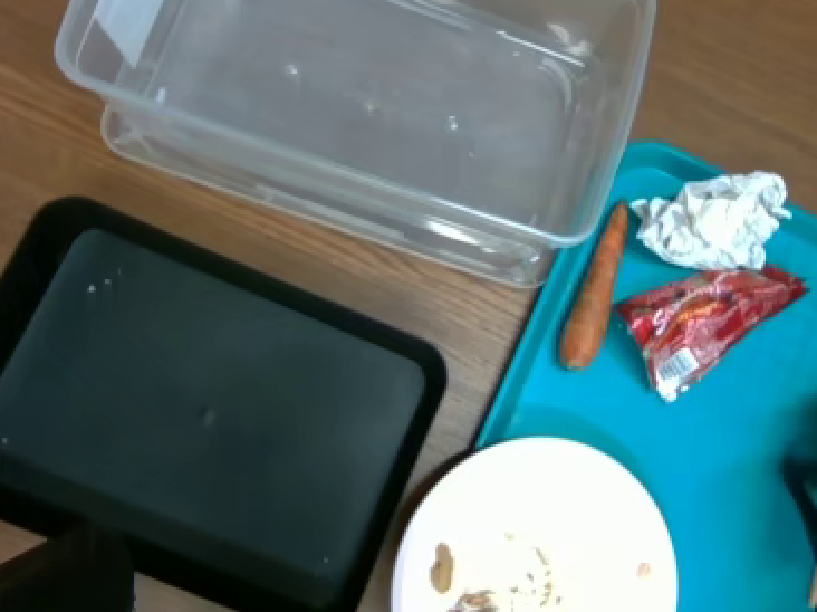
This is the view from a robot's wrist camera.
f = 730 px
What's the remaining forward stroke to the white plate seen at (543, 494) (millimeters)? Close to 305 millimeters.
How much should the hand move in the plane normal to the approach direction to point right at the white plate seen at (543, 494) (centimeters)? It's 4.3 centimeters to the right and 25.0 centimeters down.
